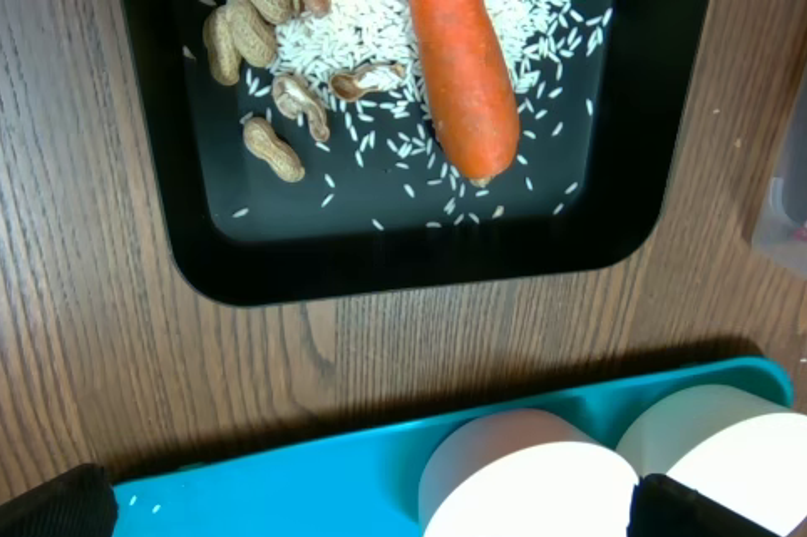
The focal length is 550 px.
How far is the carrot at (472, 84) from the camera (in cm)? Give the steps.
Real span ~ 2.8 cm
Edges: (427, 94), (508, 78)
Apparent span = sqrt((508 - 427)**2 + (94 - 78)**2) = 83 px
Depth = focal length * real span / apparent span = 550 * 2.8 / 83 = 18.6 cm
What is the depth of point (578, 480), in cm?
26.4
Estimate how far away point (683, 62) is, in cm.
19.1
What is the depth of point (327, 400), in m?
0.274
